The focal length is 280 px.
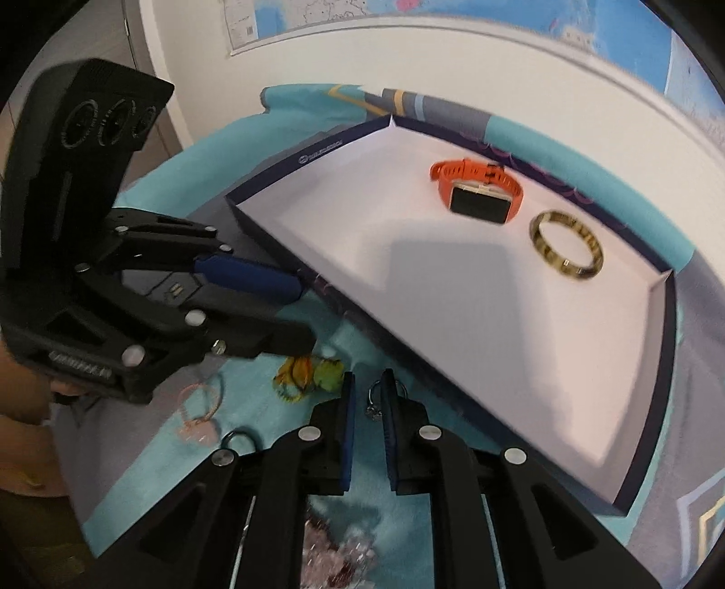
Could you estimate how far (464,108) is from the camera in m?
0.225

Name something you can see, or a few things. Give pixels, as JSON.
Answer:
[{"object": "silver ring", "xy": [371, 407]}]

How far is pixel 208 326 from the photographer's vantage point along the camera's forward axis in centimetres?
9.1

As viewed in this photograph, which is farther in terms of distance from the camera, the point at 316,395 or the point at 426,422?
the point at 316,395

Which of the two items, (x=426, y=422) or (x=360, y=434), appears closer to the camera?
(x=426, y=422)

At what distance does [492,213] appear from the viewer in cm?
16.5

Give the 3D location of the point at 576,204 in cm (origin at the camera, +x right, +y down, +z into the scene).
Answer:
(16.3, -8.4, 15.6)

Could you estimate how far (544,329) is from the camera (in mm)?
131

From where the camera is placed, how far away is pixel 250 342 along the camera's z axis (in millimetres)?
99

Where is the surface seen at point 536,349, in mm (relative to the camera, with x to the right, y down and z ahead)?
(90, 19, 125)

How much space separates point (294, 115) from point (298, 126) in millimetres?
70

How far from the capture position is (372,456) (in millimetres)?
108

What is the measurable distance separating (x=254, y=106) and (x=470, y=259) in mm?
638

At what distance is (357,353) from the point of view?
0.135m

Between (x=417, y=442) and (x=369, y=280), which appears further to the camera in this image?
(x=369, y=280)

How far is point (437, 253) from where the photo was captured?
0.162 meters

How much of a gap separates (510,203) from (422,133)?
0.122 m

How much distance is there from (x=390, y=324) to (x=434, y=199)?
11.2 cm
